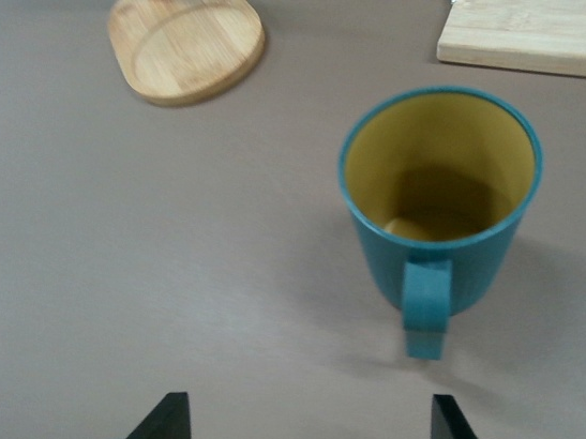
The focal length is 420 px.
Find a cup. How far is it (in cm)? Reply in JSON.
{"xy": [441, 163], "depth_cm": 22.6}
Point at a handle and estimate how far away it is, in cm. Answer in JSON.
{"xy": [426, 286], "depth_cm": 16.1}
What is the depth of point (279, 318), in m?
0.257
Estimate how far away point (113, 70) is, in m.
0.409
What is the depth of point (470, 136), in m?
0.202
